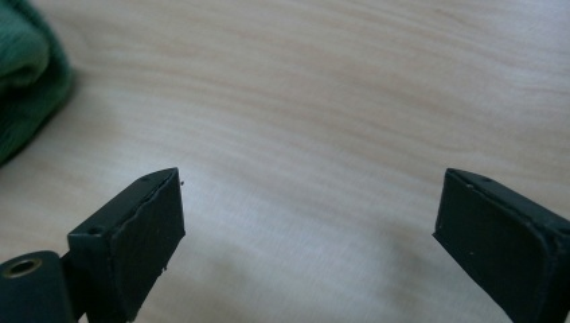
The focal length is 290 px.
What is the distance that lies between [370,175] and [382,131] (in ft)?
0.083

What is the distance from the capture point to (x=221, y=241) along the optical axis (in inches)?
4.73

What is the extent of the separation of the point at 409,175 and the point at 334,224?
4.1cm

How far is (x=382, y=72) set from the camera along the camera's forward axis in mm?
159

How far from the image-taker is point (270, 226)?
0.400 feet

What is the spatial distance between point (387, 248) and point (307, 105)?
0.078 m

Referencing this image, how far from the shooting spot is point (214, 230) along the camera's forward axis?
12.2 centimetres

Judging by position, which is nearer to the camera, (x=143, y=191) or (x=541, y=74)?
(x=143, y=191)

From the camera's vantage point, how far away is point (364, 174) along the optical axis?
5.17 inches

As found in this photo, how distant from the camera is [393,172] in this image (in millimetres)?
131

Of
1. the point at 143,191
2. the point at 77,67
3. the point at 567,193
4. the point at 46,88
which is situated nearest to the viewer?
the point at 143,191

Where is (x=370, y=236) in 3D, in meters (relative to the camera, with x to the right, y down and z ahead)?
(0.035, 0.030, 0.118)

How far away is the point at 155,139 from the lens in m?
0.146

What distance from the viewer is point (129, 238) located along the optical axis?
0.204 feet

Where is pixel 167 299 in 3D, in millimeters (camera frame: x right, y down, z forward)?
(-45, 53, 111)

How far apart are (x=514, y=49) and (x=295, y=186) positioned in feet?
0.487

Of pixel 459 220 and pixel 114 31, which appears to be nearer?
pixel 459 220
